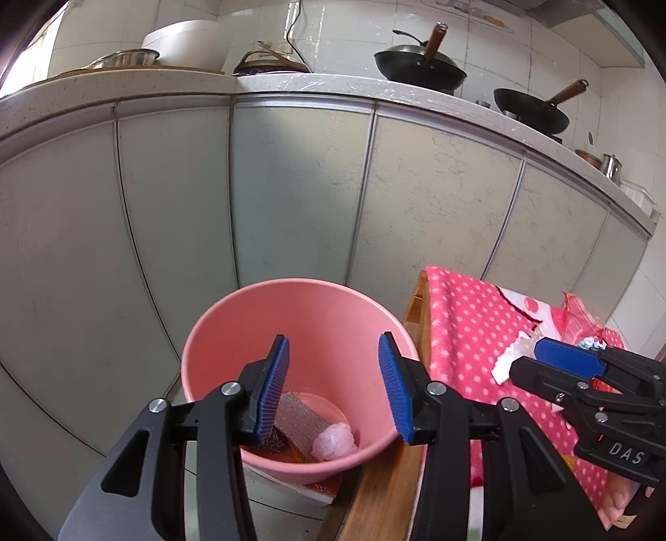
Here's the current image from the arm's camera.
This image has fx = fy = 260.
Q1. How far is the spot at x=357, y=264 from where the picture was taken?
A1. It's 73.9 cm away.

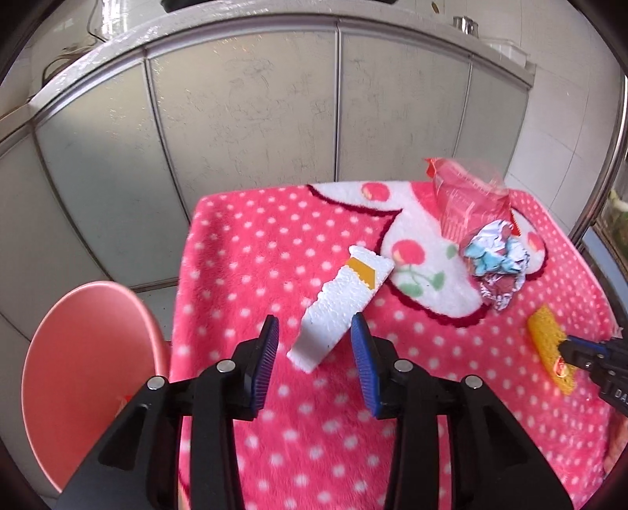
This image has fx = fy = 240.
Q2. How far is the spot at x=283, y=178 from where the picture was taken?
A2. It's 56.8 cm away.

